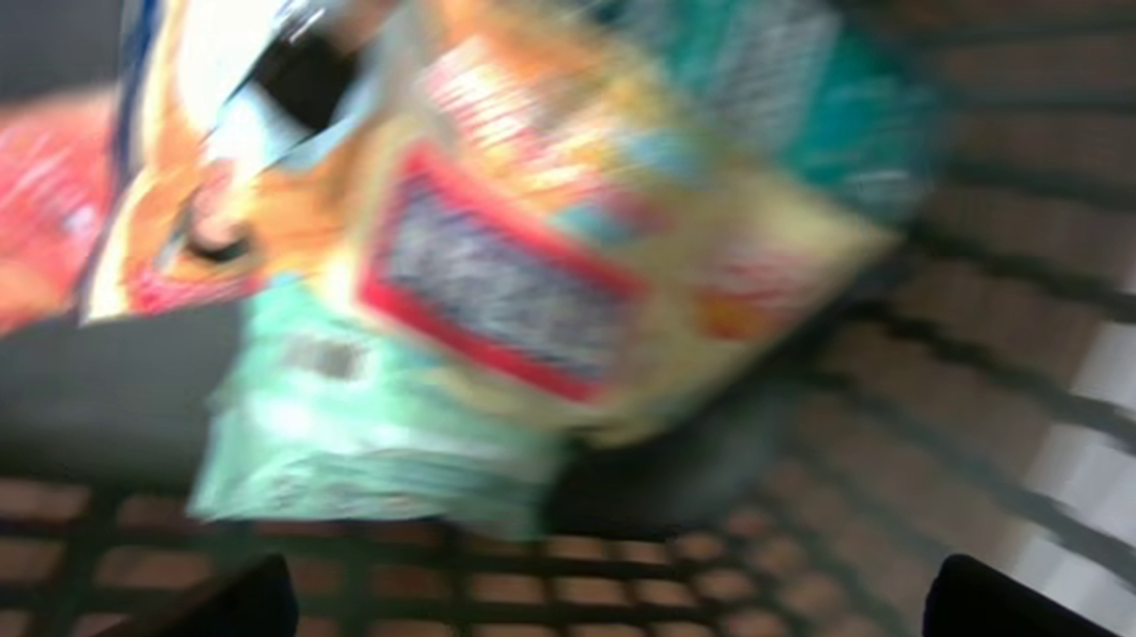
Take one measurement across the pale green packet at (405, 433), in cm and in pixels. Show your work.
Real size ~ 12.0 cm
Opposite edges: (214, 393), (559, 465)
Size in pixels = sqrt((559 - 214)**2 + (465 - 393)**2) = 352 px
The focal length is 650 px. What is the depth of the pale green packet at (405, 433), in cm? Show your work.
Distance from the camera = focal length * real size / size in pixels = 650 * 12.0 / 352 = 22.2 cm
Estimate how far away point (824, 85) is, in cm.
21.0
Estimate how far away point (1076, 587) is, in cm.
19.6
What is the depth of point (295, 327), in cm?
20.3
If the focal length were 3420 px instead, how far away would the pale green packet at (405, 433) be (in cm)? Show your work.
Distance from the camera = focal length * real size / size in pixels = 3420 * 12.0 / 352 = 116.6 cm
